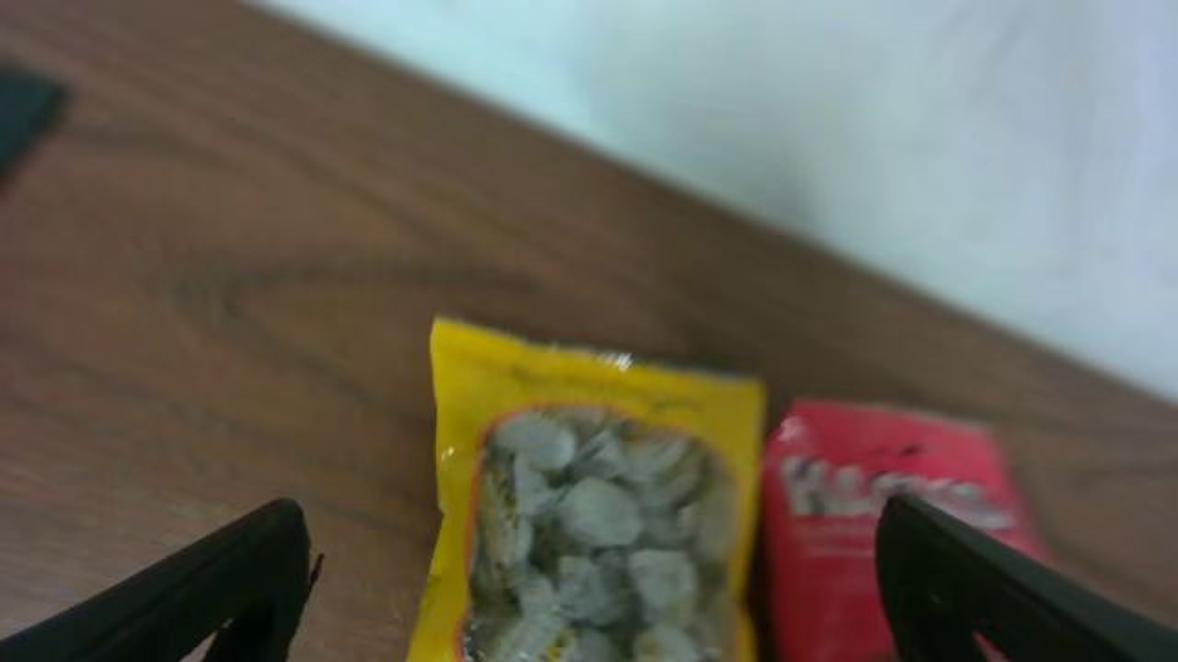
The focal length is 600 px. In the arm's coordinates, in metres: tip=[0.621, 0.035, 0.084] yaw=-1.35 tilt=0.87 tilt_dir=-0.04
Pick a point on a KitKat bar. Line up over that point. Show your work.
KitKat bar: at (853, 453)
Where the gripper would land: (510, 559)
Error right in the image: about 0.118 m
Error up in the image: about 0.037 m
Image right, in the arm's axes = (cos(yaw), sin(yaw)) = (cos(-1.35), sin(-1.35)) = (0.219, -0.976)
Image up, in the arm's axes = (-sin(yaw), cos(yaw)) = (0.976, 0.219)
Move = error right * image right + error up * image up = 0.118 * (0.219, -0.976) + 0.037 * (0.976, 0.219) = (0.062, -0.107) m
Target = tip + move = (0.621, 0.035) + (0.062, -0.107) = (0.683, -0.072) m
Distance to move = sqrt(0.062^2 + (-0.107)^2) = 0.124 m
Lined up before the move (within 0.02 m)? 0.124 >= 0.02, so no
